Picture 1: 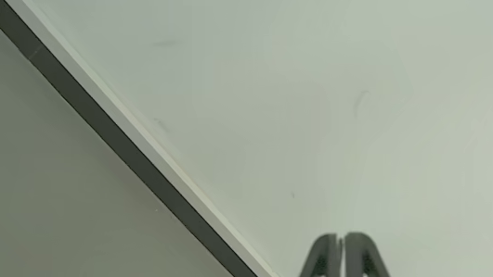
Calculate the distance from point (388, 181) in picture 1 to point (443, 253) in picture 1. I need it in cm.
15.5 centimetres

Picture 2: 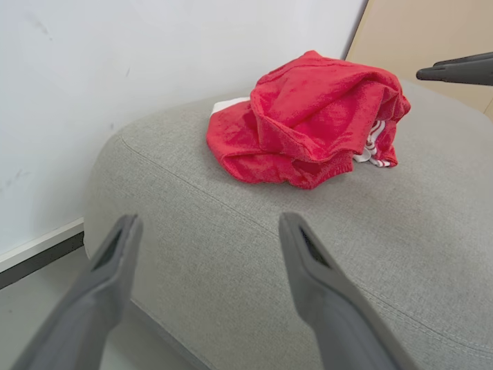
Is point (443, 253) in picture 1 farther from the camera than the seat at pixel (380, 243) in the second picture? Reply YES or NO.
YES

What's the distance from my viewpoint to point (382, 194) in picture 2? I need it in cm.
42.2 centimetres

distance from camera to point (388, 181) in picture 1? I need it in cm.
63.6 centimetres

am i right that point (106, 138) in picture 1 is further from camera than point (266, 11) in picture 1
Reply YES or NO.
YES

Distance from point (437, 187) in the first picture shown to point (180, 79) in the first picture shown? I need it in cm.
39.3 centimetres

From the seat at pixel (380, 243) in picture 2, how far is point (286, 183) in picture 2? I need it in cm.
11.8 centimetres

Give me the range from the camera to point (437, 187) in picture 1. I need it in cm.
61.6 centimetres

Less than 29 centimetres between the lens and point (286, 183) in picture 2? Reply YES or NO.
NO

